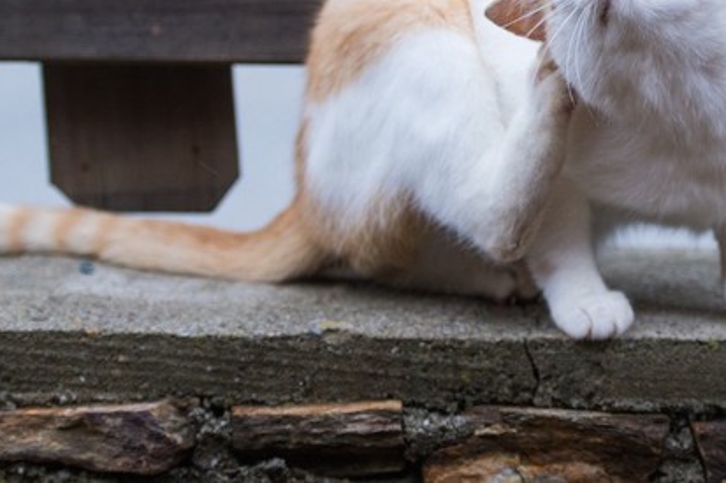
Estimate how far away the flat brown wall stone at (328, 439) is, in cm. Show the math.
Endpoints: (229, 444), (405, 437)
Actual span ≈ 10.6 cm
Span in pixels = √((405 - 229)² + (444 - 437)²) = 176 px
Focal length ≈ 4760 px
Depth = focal length × actual span / span in pixels = 4760 × 10.6 / 176 = 286.7 cm
